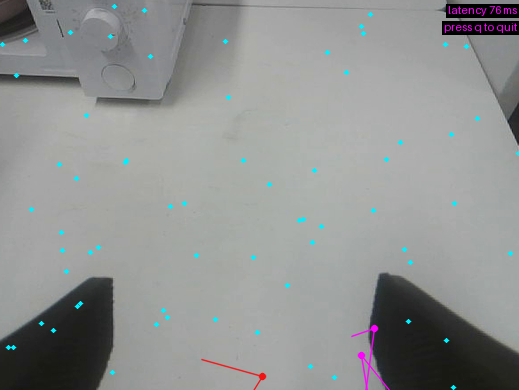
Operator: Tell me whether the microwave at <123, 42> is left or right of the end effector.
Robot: Left.
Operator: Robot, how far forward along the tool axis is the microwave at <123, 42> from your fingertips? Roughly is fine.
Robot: 390 millimeters.
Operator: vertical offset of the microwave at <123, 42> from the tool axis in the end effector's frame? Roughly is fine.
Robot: Up: 52 millimeters.
